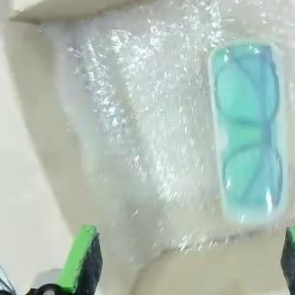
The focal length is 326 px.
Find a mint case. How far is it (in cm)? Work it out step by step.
Pixel: (248, 132)
Edge pixels: (215, 135), (280, 131)
Size in the image = sqrt((280 - 215)^2 + (135 - 131)^2) = 65 px
Physical size: about 5.4 cm
Distance from the camera = focal length * physical size / size in the image = 326 * 5.4 / 65 = 27.1 cm
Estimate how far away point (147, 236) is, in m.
0.32
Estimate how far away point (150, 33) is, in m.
0.26
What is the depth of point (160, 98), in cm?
27.8
